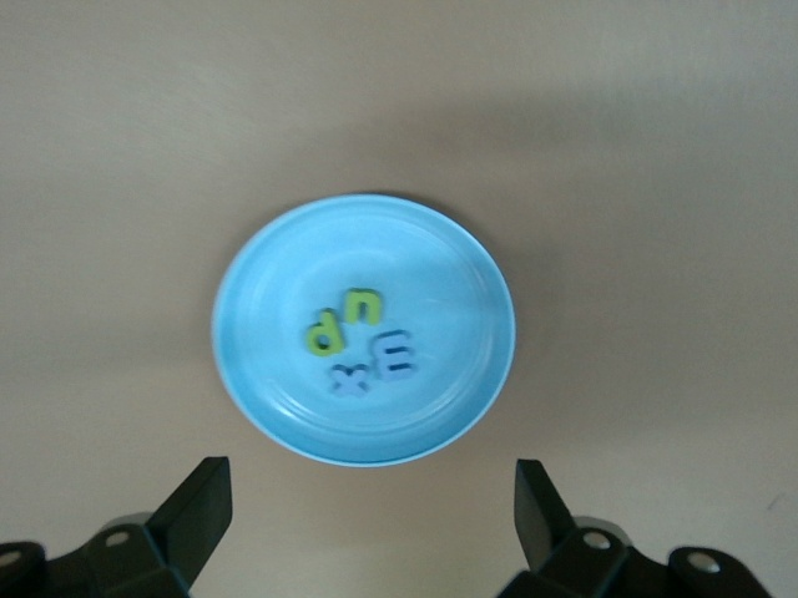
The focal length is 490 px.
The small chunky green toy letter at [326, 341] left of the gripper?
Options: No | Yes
Yes
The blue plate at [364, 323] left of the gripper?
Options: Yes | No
Yes
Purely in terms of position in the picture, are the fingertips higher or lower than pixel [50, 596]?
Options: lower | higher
higher
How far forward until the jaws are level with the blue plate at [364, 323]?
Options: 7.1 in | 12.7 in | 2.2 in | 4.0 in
7.1 in
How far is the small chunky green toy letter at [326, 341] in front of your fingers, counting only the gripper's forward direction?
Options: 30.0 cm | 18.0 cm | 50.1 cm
18.0 cm
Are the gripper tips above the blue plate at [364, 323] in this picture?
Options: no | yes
no
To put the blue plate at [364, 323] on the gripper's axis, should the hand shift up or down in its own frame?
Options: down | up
up
